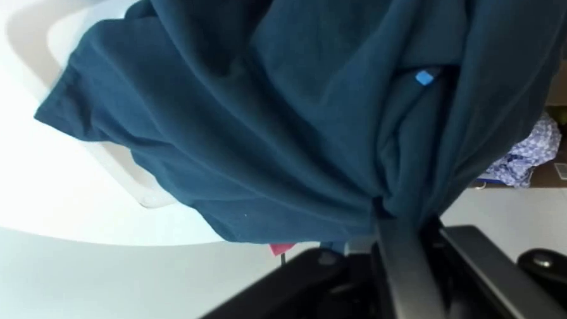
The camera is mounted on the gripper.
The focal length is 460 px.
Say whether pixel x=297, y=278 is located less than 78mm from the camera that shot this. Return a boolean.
false

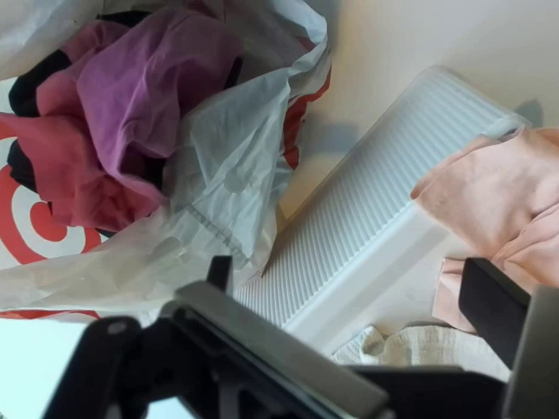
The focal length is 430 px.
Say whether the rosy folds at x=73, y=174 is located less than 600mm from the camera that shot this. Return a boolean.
true

